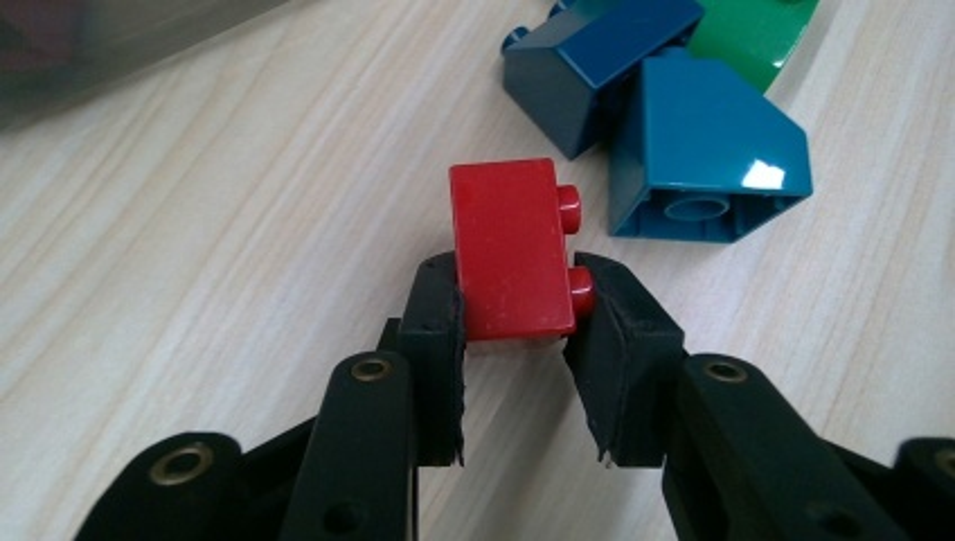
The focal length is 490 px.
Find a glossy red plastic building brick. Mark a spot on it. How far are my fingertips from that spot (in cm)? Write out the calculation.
Where the fingertips would meet: at (518, 303), depth ≈ 11.4 cm
Glossy red plastic building brick: at (528, 296), depth ≈ 8.5 cm
Ahead = object depth - fingertip depth = 8.5 - 11.4 = -2.9 cm
Right of the fingertips ≈ -0.1 cm
Down from the fingertips ≈ -0.3 cm
Distance = √(ahead² + right² + down²) = √((-2.9)² + (-0.1)² + (-0.3)²) = 2.9 cm
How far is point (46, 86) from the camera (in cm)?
13.1
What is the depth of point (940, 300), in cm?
11.8
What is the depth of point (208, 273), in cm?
12.6
